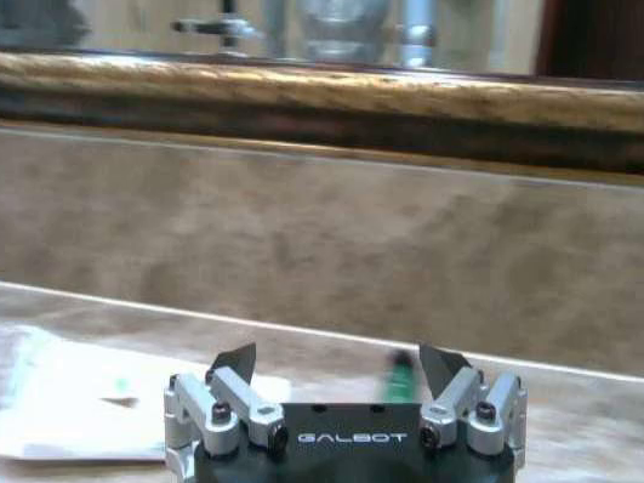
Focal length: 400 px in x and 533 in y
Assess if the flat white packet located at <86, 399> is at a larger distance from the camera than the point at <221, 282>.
no

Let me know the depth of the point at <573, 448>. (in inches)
10.7

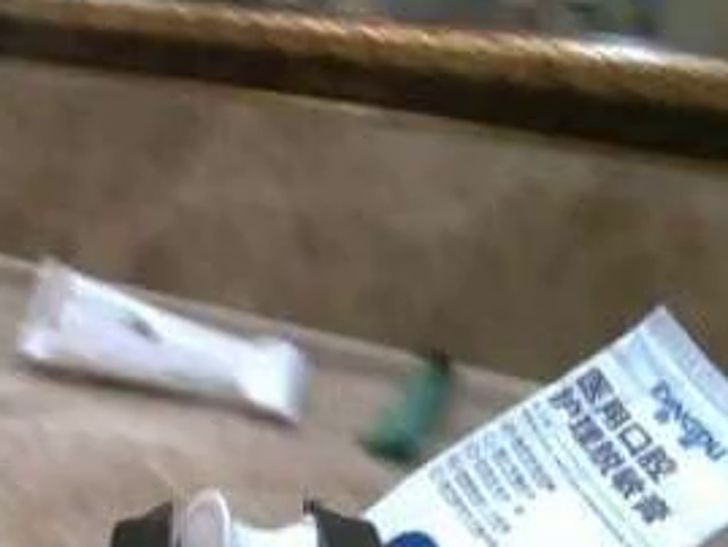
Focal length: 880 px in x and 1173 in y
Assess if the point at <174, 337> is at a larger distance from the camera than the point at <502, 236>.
no

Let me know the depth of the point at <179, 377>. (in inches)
21.0

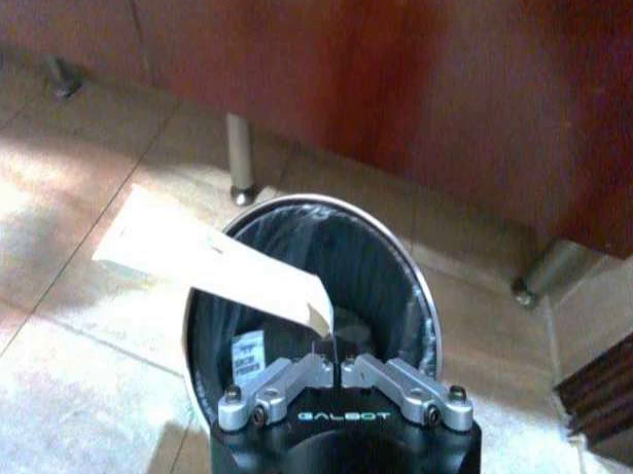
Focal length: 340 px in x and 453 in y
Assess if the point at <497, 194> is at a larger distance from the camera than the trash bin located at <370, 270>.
yes

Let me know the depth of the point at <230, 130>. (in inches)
23.8

